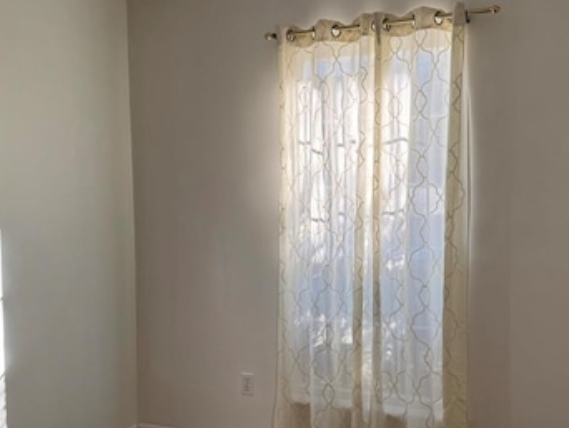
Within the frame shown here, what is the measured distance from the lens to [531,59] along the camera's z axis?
3314 mm

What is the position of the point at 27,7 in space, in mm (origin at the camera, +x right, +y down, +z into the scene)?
(-1184, -946, 3464)

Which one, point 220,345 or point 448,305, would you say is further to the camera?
point 220,345

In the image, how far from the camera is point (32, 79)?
3480mm

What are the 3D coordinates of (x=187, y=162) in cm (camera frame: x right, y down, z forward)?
(-53, -28, 404)

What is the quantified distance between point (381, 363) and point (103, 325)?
1.50m

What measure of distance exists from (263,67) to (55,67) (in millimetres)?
1023

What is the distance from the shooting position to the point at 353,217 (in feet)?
11.8

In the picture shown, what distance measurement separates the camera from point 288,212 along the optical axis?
12.2ft

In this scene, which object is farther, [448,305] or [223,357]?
[223,357]

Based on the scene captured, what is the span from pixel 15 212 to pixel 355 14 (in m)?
1.85

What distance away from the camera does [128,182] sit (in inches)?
164

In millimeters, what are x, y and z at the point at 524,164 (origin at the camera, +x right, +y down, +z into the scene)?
(1059, -217, 3325)

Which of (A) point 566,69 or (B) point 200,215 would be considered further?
(B) point 200,215

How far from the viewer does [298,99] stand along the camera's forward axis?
3.69 m

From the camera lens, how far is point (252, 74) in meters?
3.87

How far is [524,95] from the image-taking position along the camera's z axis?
3.32m

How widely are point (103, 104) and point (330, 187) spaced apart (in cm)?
131

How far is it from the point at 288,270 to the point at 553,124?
1.40 m

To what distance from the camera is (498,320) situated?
11.1 ft

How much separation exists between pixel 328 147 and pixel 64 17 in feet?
4.74
